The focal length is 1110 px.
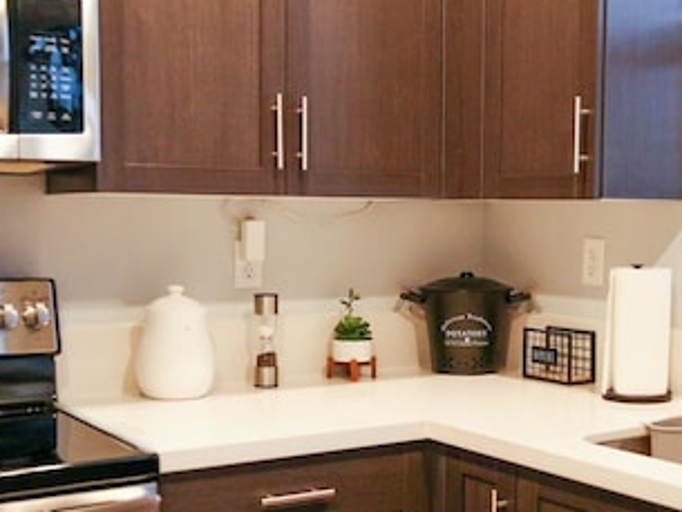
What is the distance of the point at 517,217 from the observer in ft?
9.80

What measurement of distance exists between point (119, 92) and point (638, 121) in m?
1.08

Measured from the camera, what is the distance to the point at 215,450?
201cm

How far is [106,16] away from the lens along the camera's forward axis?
7.29ft

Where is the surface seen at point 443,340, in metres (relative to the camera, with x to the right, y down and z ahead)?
(0.26, 0.22, 2.82)

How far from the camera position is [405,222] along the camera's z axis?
2.96 m

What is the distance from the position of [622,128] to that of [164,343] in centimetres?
110

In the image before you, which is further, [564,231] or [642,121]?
[564,231]

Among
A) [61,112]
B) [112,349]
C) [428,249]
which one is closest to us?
[61,112]

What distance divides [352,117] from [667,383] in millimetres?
929

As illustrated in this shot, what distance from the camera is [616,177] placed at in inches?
92.5

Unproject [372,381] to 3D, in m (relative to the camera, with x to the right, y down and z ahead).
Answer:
(0.08, 0.31, 2.78)

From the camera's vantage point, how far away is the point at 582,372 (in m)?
2.68

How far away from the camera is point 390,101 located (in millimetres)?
2581

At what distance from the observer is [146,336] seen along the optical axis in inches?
98.1

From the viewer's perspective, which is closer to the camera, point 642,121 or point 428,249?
point 642,121

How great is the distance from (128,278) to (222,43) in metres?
0.58

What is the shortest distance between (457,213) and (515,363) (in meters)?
0.44

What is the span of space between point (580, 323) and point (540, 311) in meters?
0.16

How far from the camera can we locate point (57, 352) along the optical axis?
2.35 m

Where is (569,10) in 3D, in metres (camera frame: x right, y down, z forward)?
(0.49, -0.53, 2.38)

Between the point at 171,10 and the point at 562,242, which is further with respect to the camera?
the point at 562,242

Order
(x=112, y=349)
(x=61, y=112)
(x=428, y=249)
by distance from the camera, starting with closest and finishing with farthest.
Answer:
1. (x=61, y=112)
2. (x=112, y=349)
3. (x=428, y=249)
